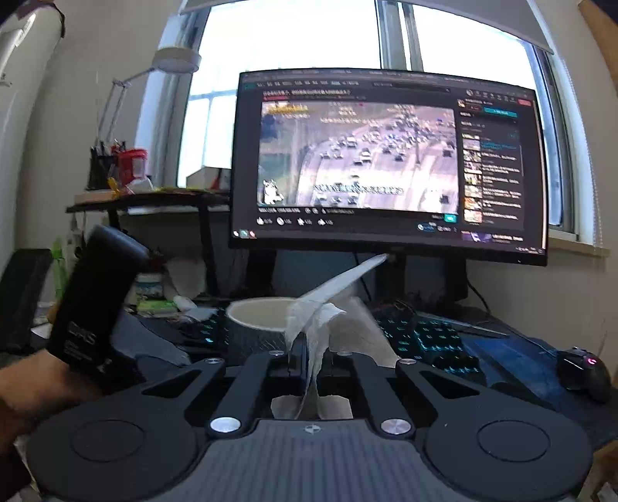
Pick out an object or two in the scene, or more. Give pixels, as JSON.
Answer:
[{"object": "desk lamp", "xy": [174, 61]}, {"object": "white paper towel", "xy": [320, 321]}, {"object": "black mouse", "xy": [583, 370]}, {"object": "cup", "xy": [258, 321]}]

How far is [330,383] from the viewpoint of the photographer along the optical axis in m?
0.10
